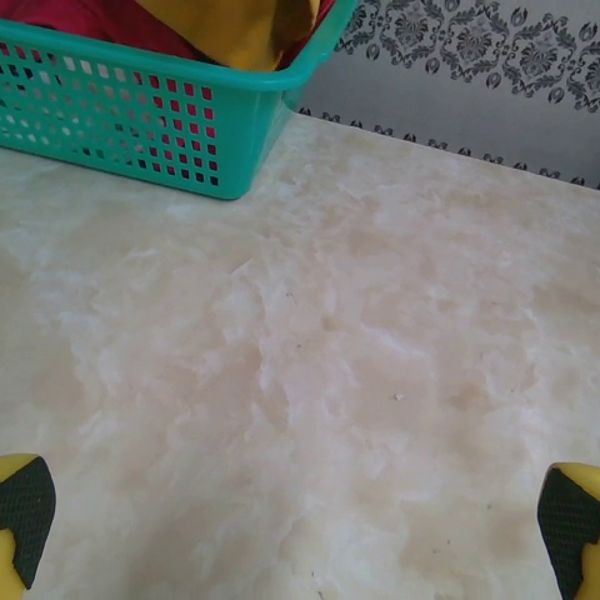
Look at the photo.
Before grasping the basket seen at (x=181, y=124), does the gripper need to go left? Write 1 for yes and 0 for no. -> 1
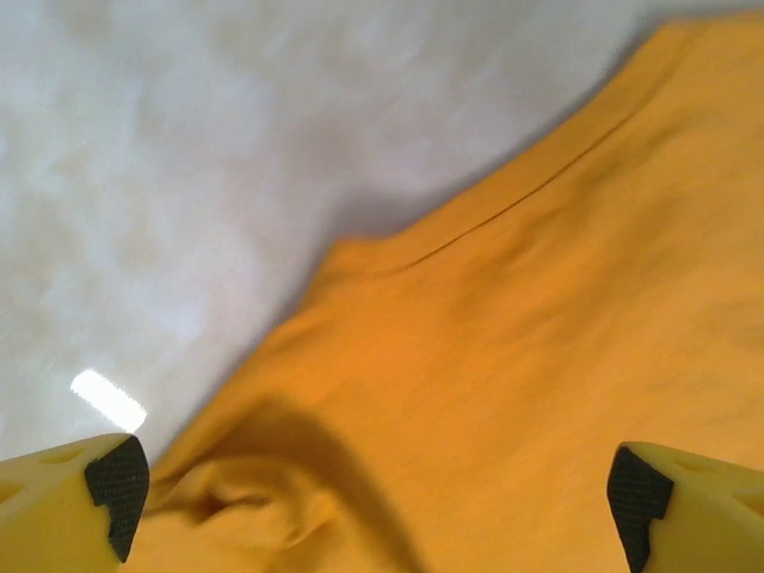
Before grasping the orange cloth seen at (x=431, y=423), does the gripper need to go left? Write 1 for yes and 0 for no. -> 0
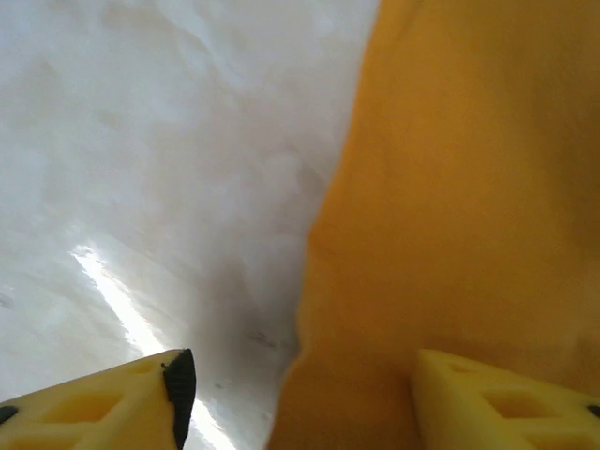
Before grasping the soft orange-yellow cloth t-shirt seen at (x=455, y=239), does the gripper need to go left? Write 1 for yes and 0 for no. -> 0
